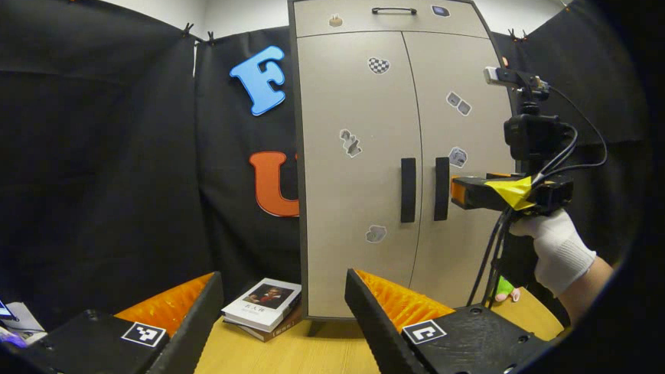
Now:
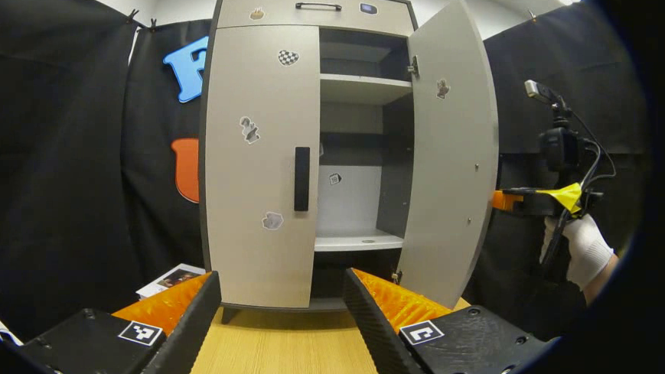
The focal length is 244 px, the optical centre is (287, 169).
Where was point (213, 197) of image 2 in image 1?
[313, 212]
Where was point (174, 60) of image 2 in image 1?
[241, 72]
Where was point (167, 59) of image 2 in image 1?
[233, 72]
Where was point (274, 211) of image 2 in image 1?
[378, 224]
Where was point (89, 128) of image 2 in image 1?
[160, 146]
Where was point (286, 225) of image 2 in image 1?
[390, 237]
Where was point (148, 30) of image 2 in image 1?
[207, 43]
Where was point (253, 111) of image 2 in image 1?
[352, 123]
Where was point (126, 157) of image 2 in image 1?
[201, 172]
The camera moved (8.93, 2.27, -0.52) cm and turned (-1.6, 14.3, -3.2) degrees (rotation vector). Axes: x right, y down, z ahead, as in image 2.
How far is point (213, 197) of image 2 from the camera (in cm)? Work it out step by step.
Same point in image 1: (313, 212)
Lens distortion: too large to triangulate
Depth ~ 51.5 cm
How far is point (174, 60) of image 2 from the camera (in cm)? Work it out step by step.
Same point in image 1: (241, 72)
Lens distortion: too large to triangulate
Depth ~ 89.9 cm
